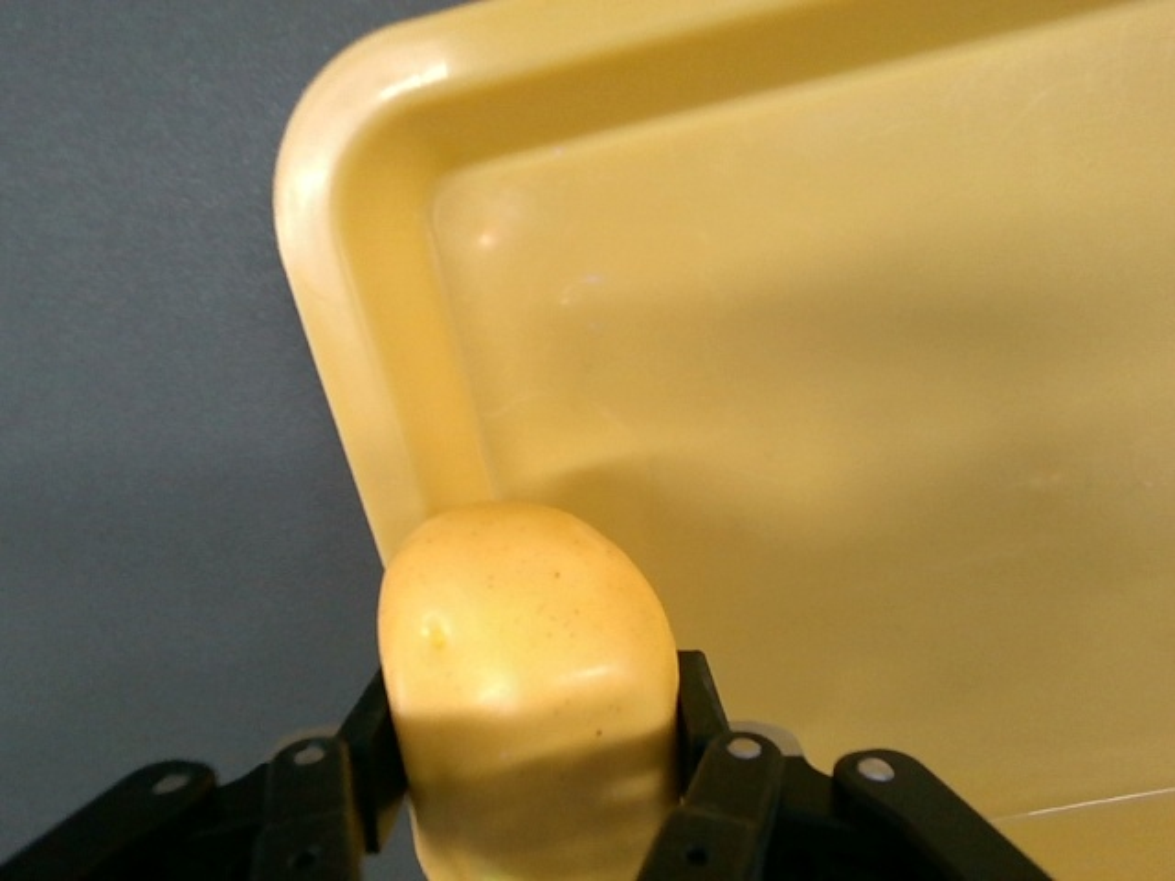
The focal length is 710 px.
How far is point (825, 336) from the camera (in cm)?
17.8
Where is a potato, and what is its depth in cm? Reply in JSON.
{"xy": [527, 652], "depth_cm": 12.5}
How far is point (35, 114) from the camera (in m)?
0.168
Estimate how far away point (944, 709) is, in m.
0.203
